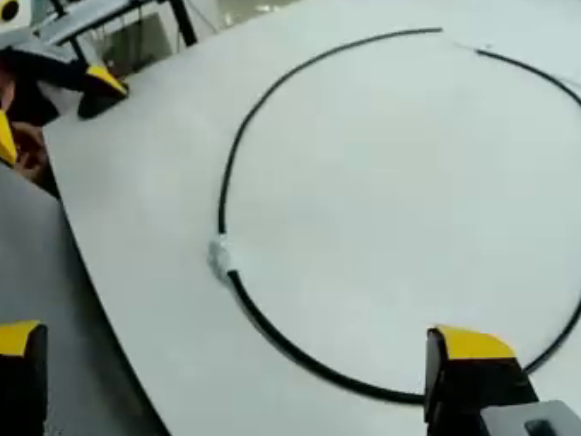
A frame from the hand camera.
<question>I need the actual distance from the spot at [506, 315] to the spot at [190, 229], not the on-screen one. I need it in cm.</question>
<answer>25.7 cm</answer>
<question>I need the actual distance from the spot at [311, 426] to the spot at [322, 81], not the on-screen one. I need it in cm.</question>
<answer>40.7 cm</answer>
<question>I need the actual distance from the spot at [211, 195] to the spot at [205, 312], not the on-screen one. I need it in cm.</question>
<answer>12.4 cm</answer>
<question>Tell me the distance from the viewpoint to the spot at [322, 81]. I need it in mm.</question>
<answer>457 mm</answer>
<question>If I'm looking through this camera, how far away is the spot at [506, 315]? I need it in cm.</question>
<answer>20.3 cm</answer>
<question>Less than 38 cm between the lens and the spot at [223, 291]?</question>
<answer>Yes</answer>
